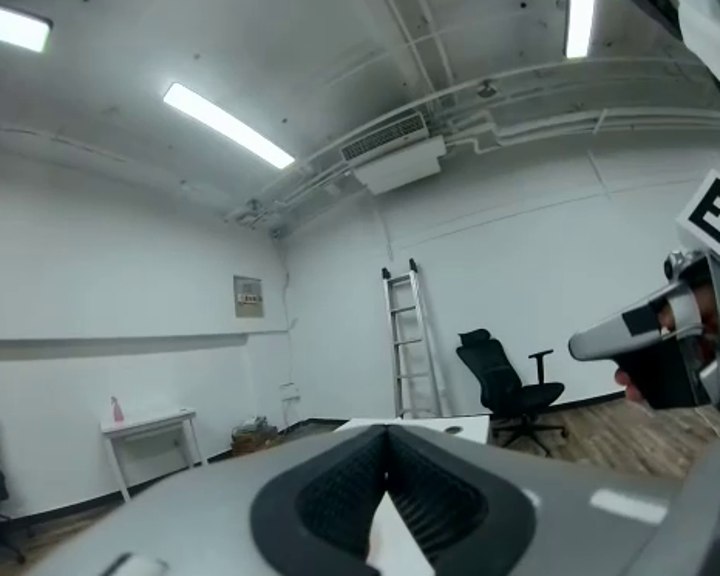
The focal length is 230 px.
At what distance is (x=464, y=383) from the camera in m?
2.027

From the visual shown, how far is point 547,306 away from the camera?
175.0 cm

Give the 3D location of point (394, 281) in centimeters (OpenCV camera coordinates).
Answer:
(36.6, -6.9, 246.9)

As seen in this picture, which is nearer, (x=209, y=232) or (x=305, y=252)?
(x=209, y=232)

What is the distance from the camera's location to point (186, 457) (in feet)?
5.306

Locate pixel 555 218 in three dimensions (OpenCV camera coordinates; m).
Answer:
(1.844, -0.725, 1.795)

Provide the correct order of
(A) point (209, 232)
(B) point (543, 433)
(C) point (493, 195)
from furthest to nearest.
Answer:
(A) point (209, 232) → (C) point (493, 195) → (B) point (543, 433)

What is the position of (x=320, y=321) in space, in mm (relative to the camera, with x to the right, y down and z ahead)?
(-498, 421, 2909)

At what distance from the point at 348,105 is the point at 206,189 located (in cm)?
159.5

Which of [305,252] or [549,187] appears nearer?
[549,187]

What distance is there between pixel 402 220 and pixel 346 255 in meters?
0.782

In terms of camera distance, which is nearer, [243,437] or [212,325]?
[243,437]

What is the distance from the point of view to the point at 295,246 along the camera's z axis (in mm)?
3278

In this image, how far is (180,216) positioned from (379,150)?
213.3cm

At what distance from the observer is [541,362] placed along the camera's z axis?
1424 millimetres

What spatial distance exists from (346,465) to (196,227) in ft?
9.854

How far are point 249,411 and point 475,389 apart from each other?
246.1cm

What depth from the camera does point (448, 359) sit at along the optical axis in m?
2.134

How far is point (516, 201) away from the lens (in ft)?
6.557

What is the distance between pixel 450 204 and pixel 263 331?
2.620 meters

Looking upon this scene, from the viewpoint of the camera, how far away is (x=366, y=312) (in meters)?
2.623

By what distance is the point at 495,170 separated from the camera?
2135 millimetres

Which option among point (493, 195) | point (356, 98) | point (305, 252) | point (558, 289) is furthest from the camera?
point (305, 252)
